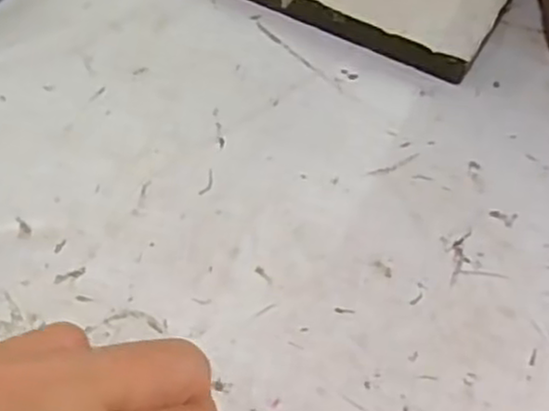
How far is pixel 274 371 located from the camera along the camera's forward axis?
43.3 cm

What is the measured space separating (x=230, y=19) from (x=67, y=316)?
312 mm

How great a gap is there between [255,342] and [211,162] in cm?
15.2

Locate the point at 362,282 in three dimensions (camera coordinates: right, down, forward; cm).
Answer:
(5.9, 5.2, 47.8)

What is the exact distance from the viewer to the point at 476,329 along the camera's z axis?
464 mm

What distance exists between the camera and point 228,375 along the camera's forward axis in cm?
42.9

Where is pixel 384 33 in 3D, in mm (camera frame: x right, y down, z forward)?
(90, -140, 607)

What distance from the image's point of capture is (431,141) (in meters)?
0.565

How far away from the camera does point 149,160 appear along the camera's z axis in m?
0.529

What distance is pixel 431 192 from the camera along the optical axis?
0.532 meters

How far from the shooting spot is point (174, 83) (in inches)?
22.92

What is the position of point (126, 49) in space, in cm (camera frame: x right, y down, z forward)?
(-12.3, -12.8, 60.3)

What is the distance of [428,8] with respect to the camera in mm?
621

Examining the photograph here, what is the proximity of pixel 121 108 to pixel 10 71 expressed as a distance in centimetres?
9.7

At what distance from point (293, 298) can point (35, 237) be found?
0.586ft

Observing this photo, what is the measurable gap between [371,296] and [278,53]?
243 millimetres

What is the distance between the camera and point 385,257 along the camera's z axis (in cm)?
49.2
